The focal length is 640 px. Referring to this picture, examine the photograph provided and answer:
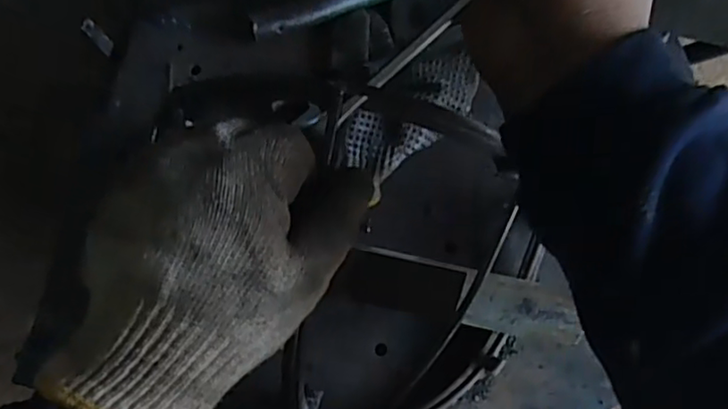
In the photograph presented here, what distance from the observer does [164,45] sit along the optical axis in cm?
46.2

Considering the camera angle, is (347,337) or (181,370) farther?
(347,337)

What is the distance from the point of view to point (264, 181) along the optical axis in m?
0.252

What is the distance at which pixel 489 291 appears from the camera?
0.356 meters

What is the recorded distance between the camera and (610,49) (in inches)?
9.17

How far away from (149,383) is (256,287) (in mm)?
52

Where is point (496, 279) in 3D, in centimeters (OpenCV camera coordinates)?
(7.5, 4.3, 36.0)

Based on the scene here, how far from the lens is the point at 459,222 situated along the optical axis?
16.45 inches

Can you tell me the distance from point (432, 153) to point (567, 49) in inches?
7.16

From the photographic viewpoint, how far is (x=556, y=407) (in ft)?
1.251

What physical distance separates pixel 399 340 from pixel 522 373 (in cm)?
7.9

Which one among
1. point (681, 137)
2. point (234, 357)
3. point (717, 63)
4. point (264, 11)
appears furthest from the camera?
point (717, 63)

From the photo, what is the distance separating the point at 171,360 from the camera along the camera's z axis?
0.232 meters

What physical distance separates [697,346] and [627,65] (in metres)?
0.101

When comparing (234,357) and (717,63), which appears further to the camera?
(717,63)

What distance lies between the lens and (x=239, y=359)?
245 mm

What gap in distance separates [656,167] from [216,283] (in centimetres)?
16.1

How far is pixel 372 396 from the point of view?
0.390 meters

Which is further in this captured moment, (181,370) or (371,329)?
(371,329)

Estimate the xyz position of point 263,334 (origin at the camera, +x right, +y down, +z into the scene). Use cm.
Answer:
(-3.9, 5.2, 24.9)

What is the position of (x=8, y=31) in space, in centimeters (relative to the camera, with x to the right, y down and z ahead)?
(-75.7, -36.3, 140.4)

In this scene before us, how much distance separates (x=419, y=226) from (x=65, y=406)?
0.249 metres

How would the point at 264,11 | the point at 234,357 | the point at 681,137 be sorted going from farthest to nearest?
the point at 264,11
the point at 234,357
the point at 681,137
